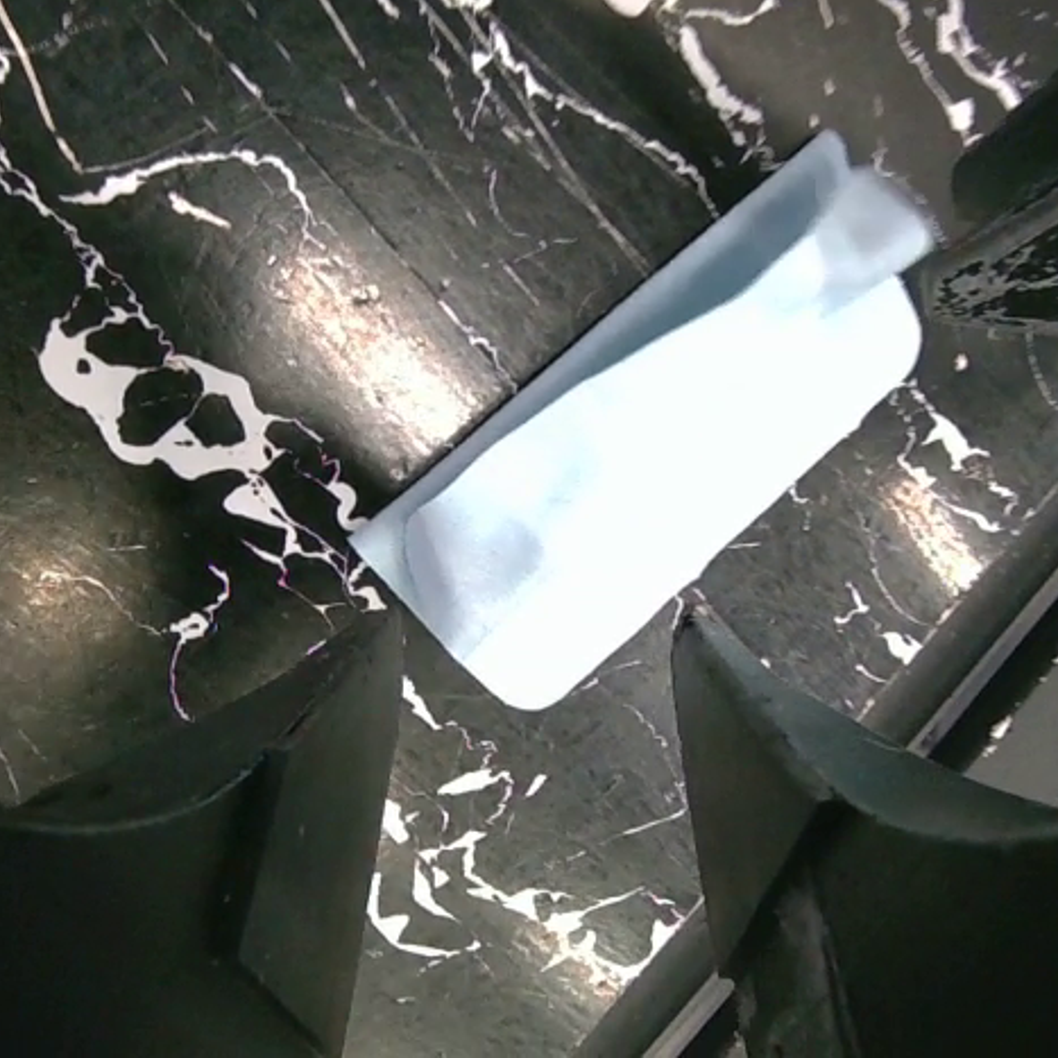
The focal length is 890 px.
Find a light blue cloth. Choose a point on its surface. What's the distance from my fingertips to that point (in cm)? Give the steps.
Where the fingertips would meet: at (535, 637), depth: about 14.9 cm
Light blue cloth: at (596, 492), depth: about 19.7 cm
Ahead = object depth - fingertip depth = 19.7 - 14.9 = 4.8 cm
Right of the fingertips: about 1.3 cm
Down from the fingertips: about -2.6 cm
Total distance = sqrt(ahead^2 + right^2 + down^2) = sqrt(4.8^2 + 1.3^2 + (-2.6)^2) = 5.6 cm
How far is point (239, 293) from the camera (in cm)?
16.3
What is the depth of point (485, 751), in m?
0.20
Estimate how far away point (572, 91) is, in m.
0.18
